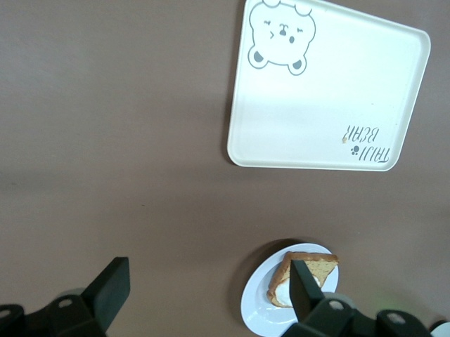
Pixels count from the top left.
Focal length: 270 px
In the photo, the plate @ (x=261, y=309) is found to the right of the gripper.
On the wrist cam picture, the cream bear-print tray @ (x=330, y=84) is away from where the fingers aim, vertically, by 185 mm up.
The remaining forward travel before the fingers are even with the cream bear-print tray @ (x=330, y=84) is 322 mm.
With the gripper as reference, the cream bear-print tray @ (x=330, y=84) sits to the right.
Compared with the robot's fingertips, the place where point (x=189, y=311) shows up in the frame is lower.
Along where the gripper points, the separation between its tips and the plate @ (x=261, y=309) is 358 mm.
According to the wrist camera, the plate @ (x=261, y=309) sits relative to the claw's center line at 246 mm down.
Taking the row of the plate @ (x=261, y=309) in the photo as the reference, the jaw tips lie above it.
